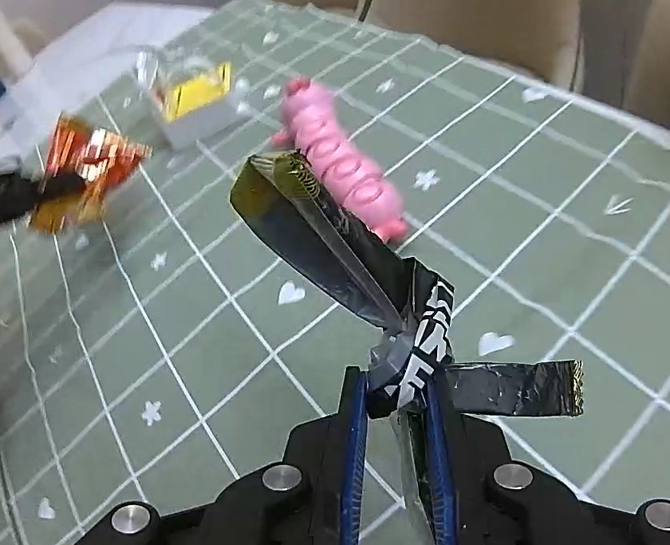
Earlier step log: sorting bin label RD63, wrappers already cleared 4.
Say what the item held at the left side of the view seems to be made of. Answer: Shiny foil or plastic film
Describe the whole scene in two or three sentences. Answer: A gripper with dark jaws and blue inner pads holds a crumpled black wrapper above a table covered with a green cloth patterned with white lines, hearts and stars. A pink segmented toy lies on the cloth, with a clear container holding something yellow near it. At the left, another dark tool holds a shiny orange-red and gold wrapper, and beige chairs stand behind the table.
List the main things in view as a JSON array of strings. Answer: ["gripper jaws", "black wrapper", "pink segmented toy", "orange-red and gold wrapper", "clear container with a yellow item", "green patterned tablecloth", "beige chairs"]
Which is the far one, the pink caterpillar toy at 344,155 or the crumpled black wrapper at 360,275? Answer: The pink caterpillar toy is further away.
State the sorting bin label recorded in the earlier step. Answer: The sorting bin label was RD63.
